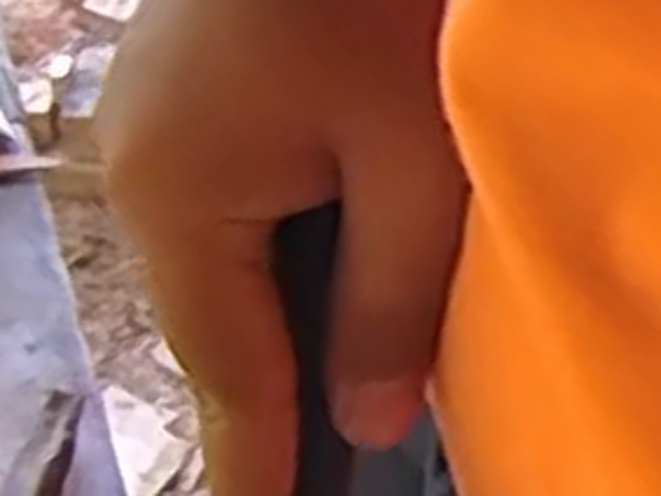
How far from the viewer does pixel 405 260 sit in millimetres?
301

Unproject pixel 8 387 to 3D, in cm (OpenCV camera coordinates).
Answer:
(-11.3, 4.9, 59.5)

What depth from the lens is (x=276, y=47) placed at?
28.8 centimetres

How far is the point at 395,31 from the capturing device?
28.5 centimetres

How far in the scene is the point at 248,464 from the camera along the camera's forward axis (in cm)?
32.0

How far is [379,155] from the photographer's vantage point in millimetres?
292

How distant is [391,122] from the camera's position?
0.947 feet

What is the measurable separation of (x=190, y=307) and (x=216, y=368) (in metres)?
0.01

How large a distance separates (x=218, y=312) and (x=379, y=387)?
0.04m

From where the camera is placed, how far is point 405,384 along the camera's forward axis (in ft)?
1.06

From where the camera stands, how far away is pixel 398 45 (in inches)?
11.23

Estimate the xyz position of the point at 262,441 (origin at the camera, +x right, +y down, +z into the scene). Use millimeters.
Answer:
(-13, 36, 318)

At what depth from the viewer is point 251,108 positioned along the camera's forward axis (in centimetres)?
29.2

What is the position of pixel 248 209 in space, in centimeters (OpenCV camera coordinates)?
(-1.4, -0.7, 30.1)
